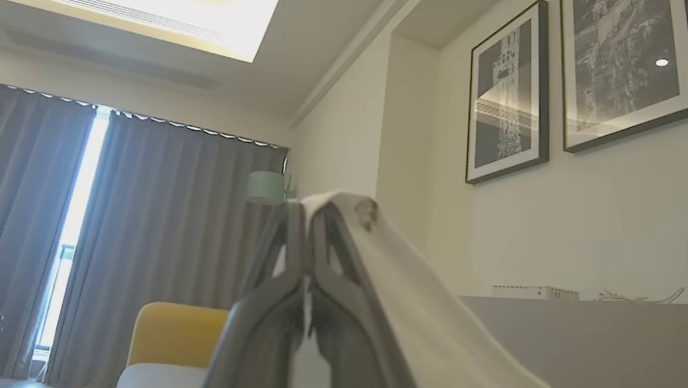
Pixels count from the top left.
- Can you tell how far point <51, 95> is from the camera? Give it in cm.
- about 345.8 cm
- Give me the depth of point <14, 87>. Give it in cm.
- about 337.5 cm
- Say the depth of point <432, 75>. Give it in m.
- about 2.412 m
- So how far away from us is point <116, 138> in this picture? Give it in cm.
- about 362.2 cm
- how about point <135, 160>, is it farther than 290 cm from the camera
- yes
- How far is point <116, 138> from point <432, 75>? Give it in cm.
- about 256.6 cm
